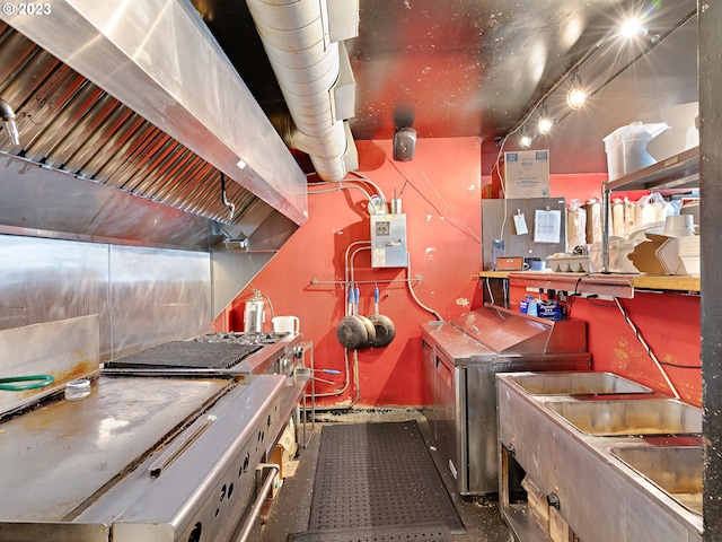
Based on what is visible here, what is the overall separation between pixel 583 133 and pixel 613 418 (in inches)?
106

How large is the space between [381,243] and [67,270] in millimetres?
2271

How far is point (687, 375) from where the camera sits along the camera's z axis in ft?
5.13

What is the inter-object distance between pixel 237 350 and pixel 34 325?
92cm

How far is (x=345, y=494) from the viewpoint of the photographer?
2363 mm

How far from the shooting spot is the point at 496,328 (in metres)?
2.79

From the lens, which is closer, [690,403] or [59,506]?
[59,506]

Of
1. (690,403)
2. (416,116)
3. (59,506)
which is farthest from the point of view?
(416,116)

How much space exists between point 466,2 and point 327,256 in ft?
7.49

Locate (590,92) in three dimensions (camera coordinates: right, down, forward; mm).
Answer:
(1618, -1260, 2621)

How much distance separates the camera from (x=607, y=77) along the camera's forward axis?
242cm

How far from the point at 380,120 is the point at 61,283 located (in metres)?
2.48

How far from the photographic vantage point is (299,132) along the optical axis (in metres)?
2.56

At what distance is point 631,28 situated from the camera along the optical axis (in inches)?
75.5

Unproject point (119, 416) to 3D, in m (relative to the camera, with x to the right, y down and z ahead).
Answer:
(-0.78, 0.47, 1.20)

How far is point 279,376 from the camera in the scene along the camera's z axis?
5.46 feet

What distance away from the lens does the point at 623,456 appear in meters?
1.21

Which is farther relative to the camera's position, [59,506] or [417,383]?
[417,383]

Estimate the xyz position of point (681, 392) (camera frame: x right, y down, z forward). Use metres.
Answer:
(1.37, 0.52, 1.59)

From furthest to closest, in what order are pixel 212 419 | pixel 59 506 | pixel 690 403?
pixel 690 403 → pixel 212 419 → pixel 59 506

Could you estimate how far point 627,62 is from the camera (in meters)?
2.26

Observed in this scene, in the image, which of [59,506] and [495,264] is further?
[495,264]

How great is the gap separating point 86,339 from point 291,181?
1453 mm
